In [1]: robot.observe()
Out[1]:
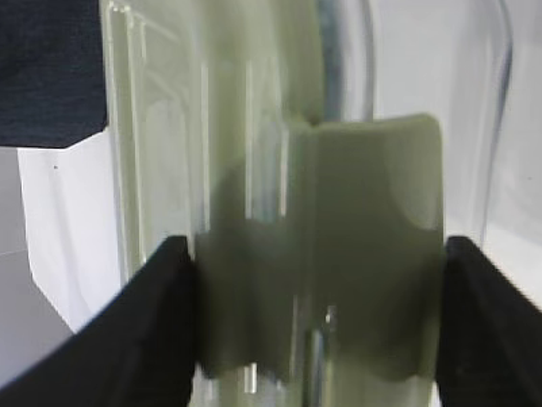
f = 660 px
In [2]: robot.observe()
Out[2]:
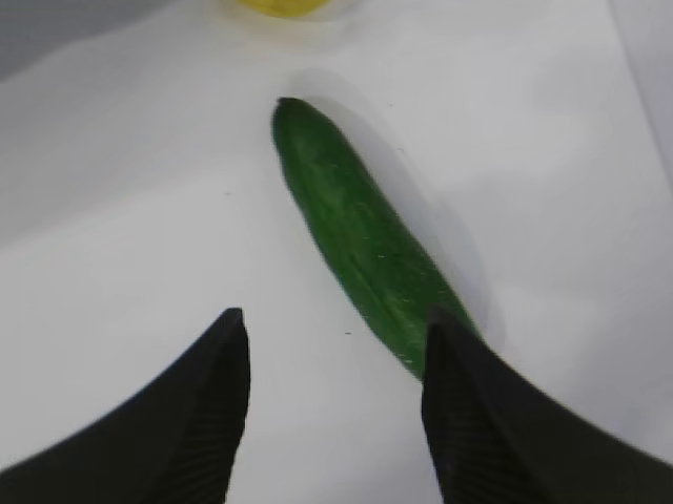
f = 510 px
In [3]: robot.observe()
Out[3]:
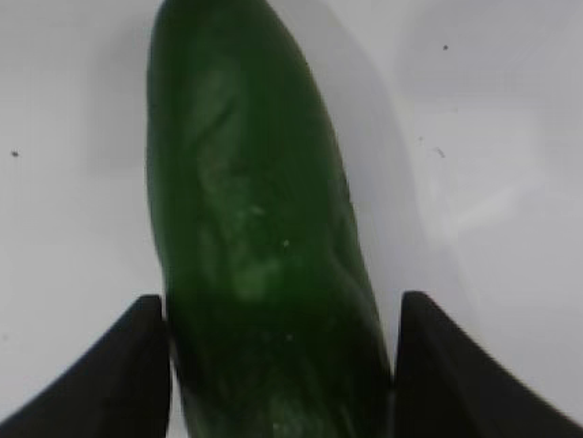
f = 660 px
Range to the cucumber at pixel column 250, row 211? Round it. 11 centimetres from the camera.
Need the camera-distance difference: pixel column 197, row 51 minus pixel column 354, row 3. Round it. Around -5 centimetres, I think.
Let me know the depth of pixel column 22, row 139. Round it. 15 centimetres.
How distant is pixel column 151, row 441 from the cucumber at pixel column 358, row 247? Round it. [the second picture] They're about 16 centimetres apart.
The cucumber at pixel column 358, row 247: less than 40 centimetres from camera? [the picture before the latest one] yes
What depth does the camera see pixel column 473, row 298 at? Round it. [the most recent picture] It's roughly 19 centimetres from the lens.
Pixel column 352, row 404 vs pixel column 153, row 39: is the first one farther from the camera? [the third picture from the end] no
